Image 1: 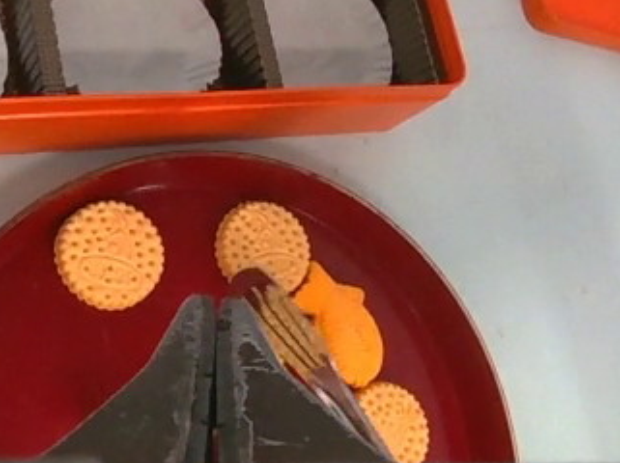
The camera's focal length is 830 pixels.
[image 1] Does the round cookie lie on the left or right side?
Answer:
left
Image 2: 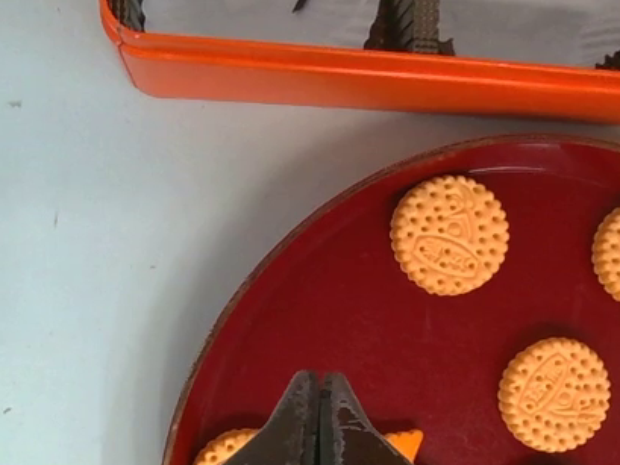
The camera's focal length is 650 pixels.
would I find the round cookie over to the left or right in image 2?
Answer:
right
